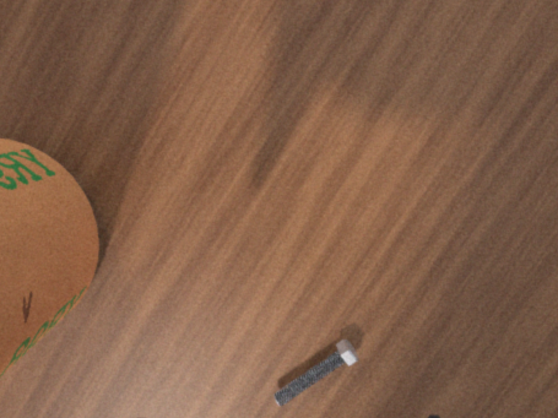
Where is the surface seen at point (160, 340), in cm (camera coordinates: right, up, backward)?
(-4.0, -4.4, -19.3)

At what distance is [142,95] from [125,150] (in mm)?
19

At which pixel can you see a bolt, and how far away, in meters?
[318, 372], 0.185 meters

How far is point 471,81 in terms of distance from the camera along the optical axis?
168 mm

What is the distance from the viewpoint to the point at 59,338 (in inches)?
7.65

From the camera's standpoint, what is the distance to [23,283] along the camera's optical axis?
135 mm

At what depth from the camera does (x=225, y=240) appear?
0.184 meters

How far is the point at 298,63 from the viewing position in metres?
0.170

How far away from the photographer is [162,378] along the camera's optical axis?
196mm

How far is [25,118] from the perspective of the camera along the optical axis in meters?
0.178

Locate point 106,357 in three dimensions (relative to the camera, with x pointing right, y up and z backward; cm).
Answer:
(-5.9, -5.0, -19.5)

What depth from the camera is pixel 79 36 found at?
0.563ft
